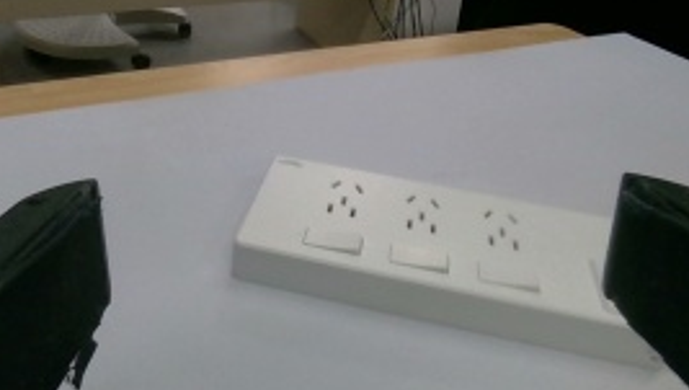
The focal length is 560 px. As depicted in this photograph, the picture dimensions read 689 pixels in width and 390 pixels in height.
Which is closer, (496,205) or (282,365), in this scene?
(282,365)

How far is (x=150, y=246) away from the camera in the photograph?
0.984ft

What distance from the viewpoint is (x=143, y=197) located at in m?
0.333

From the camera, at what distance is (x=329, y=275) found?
280mm

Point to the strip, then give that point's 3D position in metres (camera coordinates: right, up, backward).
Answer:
[434,256], at (0.045, -0.031, -0.288)

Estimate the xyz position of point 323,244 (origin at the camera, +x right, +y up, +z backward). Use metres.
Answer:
(-0.011, -0.024, -0.283)

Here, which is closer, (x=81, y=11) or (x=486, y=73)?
(x=486, y=73)

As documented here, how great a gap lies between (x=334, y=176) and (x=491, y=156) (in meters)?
0.151

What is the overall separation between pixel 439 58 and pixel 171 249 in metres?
0.426

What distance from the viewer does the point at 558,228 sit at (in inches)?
12.79

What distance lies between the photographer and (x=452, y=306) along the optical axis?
27.9 centimetres

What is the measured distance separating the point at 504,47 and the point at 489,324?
0.475 metres

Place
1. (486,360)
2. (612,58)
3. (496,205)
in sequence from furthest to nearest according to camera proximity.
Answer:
(612,58)
(496,205)
(486,360)

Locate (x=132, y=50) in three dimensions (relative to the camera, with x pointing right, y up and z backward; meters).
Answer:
(-0.705, 0.482, -1.786)

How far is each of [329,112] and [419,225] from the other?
0.575 ft

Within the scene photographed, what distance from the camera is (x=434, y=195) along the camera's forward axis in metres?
0.334

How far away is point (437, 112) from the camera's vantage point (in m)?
0.478

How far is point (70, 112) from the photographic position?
398mm
